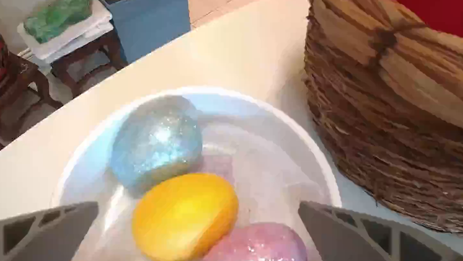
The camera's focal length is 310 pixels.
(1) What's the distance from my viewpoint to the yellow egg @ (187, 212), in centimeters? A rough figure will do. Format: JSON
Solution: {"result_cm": 14}
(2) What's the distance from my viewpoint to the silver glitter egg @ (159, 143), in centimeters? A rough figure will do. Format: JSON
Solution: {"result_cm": 16}
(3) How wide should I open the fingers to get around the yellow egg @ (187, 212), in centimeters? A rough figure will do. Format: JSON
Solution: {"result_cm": 5}
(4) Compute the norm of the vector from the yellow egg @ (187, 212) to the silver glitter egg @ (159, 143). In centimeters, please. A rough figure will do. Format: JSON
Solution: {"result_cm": 4}
